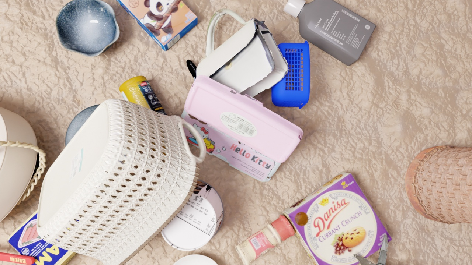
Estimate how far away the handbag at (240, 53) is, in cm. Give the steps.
Edge pixels: (206, 41), (288, 69)
Physical span ≈ 15.2 cm
Span in pixels = √((288 - 206)² + (69 - 41)²) = 87 px
Focal length ≈ 340 px
Depth = focal length × physical span / span in pixels = 340 × 15.2 / 87 = 59.4 cm
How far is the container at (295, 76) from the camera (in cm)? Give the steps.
Edge pixels: (292, 42), (289, 107)
Physical span ≈ 11.9 cm
Span in pixels = √((292 - 289)² + (107 - 42)²) = 65 px
Depth = focal length × physical span / span in pixels = 340 × 11.9 / 65 = 62.2 cm
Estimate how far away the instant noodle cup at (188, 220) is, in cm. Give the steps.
Edge pixels: (215, 190), (173, 247)
Physical span ≈ 11.9 cm
Span in pixels = √((215 - 173)² + (247 - 190)²) = 71 px
Depth = focal length × physical span / span in pixels = 340 × 11.9 / 71 = 57.0 cm
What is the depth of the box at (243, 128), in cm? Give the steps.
Edge pixels: (188, 92), (288, 158)
Physical span ≈ 20.7 cm
Span in pixels = √((288 - 188)² + (158 - 92)²) = 120 px
Depth = focal length × physical span / span in pixels = 340 × 20.7 / 120 = 58.6 cm
